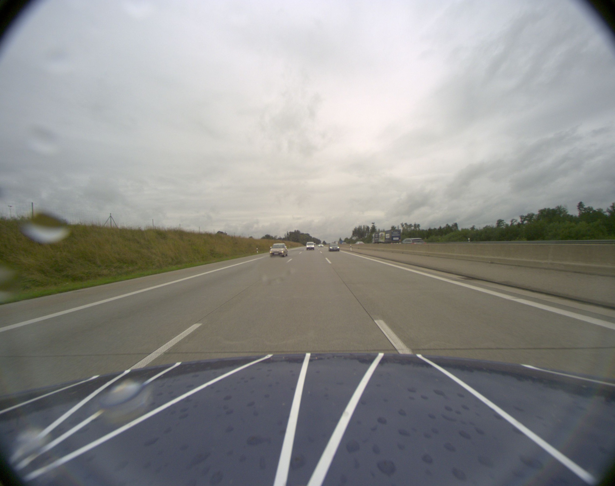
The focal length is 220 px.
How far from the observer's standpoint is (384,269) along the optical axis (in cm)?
1230

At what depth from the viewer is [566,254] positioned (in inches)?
282

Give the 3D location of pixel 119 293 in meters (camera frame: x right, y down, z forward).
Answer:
(-7.03, 1.80, 8.02)

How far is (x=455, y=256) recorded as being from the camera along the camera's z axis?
12.7m

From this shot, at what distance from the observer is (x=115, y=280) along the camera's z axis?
35.3 ft

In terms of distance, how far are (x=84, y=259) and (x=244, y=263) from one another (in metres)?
10.0

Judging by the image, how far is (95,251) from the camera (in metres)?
14.3

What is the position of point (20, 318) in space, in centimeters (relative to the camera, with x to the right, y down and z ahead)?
(-731, 186, 548)

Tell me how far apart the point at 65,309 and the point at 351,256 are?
829 inches

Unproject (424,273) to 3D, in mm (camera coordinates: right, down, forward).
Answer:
(5637, 1371, 10475)

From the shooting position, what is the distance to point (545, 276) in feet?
24.2

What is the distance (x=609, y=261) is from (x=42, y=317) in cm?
1544

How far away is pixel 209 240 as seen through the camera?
3234 cm

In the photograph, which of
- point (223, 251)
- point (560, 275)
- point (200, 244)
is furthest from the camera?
point (223, 251)

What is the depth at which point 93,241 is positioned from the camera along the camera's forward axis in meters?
15.2

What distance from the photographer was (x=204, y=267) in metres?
17.1

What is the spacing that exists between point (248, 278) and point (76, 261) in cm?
1092

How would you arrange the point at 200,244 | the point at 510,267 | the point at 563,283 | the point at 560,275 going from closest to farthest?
the point at 563,283, the point at 560,275, the point at 510,267, the point at 200,244

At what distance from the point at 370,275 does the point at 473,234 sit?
69993 millimetres

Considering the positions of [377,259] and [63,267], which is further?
[377,259]

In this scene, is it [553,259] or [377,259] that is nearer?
[553,259]

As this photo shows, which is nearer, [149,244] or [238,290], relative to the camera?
[238,290]

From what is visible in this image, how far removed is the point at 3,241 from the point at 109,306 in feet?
35.5
